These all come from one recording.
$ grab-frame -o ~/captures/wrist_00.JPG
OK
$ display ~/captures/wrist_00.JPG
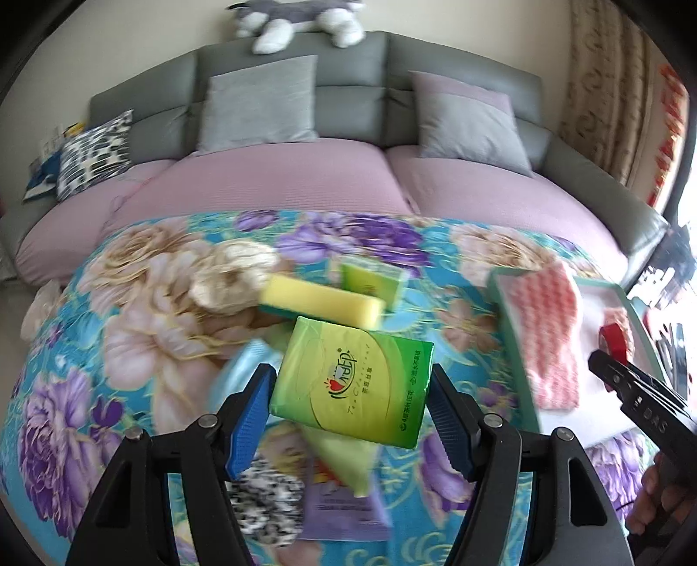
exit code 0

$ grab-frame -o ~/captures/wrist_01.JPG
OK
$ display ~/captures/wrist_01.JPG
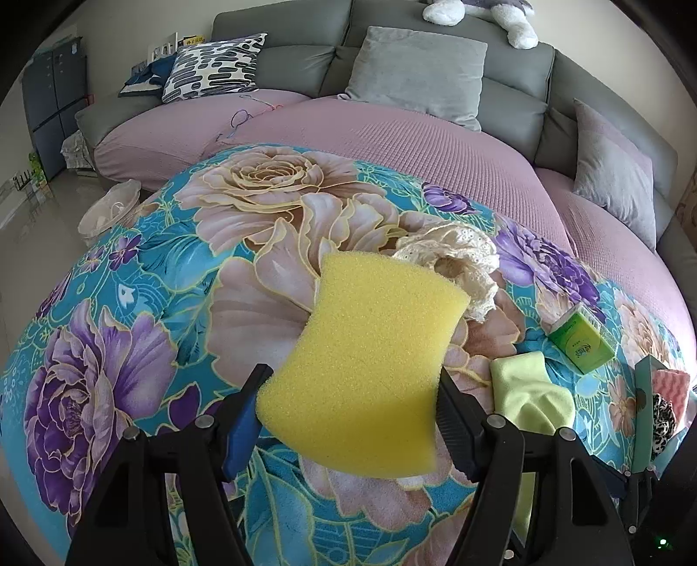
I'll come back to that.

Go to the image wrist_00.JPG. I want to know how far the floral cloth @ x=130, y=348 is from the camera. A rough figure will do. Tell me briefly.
I'd say 9 inches.
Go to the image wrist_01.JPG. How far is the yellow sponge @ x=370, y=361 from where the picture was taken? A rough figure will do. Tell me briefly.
4 inches.
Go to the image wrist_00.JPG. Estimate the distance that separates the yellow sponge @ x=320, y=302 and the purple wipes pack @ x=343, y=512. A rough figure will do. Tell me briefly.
Looks like 6 inches.
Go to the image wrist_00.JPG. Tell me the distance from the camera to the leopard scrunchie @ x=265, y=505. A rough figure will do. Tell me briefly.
The camera is 6 inches from the leopard scrunchie @ x=265, y=505.
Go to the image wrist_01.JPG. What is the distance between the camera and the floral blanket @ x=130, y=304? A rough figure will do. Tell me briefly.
It's 7 inches away.
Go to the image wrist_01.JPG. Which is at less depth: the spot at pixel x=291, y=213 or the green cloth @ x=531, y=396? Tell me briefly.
The nearer one is the green cloth @ x=531, y=396.
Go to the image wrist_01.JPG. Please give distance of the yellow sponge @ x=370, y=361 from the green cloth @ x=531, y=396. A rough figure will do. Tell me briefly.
~6 inches
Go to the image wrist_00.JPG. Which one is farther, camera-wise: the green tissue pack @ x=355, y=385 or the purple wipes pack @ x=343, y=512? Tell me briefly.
The purple wipes pack.
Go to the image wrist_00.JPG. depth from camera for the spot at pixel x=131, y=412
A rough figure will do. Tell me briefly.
It's roughly 7 inches from the lens.
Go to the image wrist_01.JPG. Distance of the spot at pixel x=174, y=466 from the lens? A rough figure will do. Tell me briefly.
Looks like 2 inches.
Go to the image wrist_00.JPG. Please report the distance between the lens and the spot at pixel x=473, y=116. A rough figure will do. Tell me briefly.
Around 25 inches.
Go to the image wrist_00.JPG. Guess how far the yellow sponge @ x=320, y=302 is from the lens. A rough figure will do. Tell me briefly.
The camera is 8 inches from the yellow sponge @ x=320, y=302.
